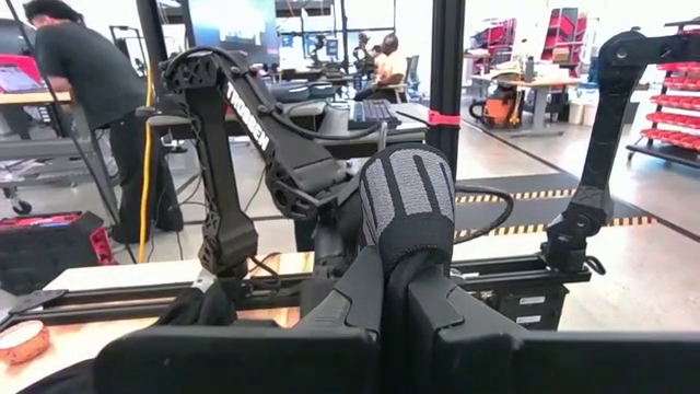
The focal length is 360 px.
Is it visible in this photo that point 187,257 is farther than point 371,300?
Yes

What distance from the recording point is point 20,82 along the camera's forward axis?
218.6 cm

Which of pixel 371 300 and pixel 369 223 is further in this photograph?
pixel 369 223

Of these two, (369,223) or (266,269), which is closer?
(369,223)

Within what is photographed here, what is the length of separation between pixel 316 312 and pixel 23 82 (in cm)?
304.2

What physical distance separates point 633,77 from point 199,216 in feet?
8.560

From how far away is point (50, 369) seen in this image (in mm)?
506

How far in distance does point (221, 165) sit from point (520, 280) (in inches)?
20.26

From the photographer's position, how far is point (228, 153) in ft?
1.736

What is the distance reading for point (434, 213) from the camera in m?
0.095

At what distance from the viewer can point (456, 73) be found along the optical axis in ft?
1.538

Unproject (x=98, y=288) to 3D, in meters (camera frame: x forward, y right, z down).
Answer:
(0.663, -0.480, 0.166)

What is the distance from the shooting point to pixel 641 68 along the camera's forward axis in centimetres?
47.6

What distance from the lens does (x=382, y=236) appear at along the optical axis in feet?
0.315

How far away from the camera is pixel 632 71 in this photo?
1.592 feet

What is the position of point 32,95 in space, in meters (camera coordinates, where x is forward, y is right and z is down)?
(2.039, -1.864, -0.610)

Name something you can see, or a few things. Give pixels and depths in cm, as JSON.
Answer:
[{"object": "person", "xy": [83, 76], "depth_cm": 177.7}]

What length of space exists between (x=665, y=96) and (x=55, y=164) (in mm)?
4678
